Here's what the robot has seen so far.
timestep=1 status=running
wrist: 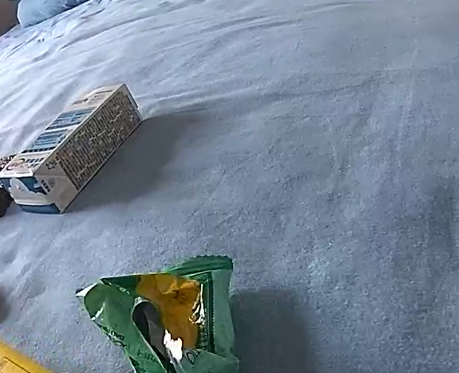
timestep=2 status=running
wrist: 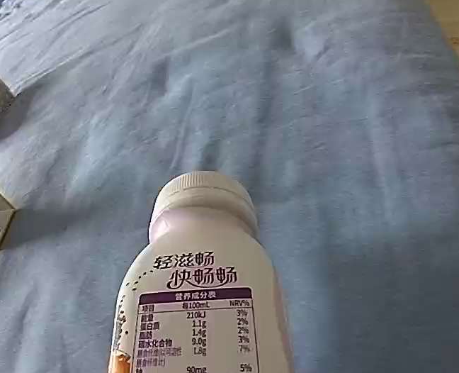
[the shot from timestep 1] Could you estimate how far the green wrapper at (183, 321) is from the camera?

Approx. 14.5 cm

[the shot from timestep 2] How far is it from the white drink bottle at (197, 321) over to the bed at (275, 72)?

Approx. 22.7 cm

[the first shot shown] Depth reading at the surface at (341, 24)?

Approx. 39.6 cm

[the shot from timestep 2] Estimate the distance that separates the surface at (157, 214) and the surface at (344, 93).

Approx. 15.7 cm

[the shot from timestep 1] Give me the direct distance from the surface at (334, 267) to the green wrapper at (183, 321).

Approx. 6.9 cm

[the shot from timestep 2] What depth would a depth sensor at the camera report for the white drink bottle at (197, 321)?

Approx. 10.7 cm

